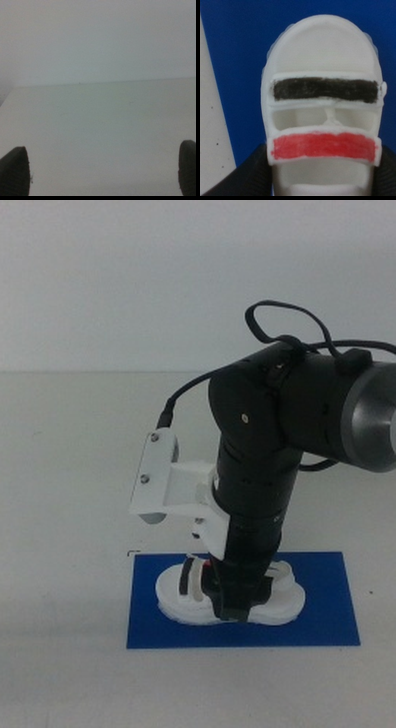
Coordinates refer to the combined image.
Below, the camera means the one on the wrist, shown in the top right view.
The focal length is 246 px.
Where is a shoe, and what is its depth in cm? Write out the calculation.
Position in the image: (323, 104)
Endpoints: (261, 105), (383, 105)
Apparent size = 383 − 261 = 122 px
True size ≈ 5.7 cm
Distance from the camera = focal length × true size ÷ apparent size = 246 × 5.7 ÷ 122 = 11.5 cm
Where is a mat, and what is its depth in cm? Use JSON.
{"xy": [232, 65], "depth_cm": 13.0}
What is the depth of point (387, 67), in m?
0.134
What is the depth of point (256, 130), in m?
0.138
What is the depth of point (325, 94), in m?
0.108
